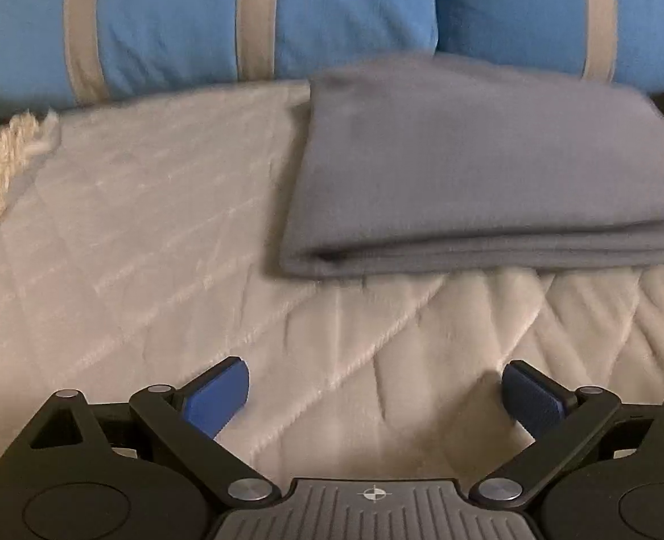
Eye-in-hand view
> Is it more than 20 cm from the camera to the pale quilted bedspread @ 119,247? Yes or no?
yes
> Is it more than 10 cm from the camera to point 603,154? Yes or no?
yes
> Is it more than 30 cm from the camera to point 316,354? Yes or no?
no
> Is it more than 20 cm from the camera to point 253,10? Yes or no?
yes
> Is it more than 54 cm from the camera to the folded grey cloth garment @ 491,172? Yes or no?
no
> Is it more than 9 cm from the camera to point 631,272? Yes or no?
yes
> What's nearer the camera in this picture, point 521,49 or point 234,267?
point 234,267
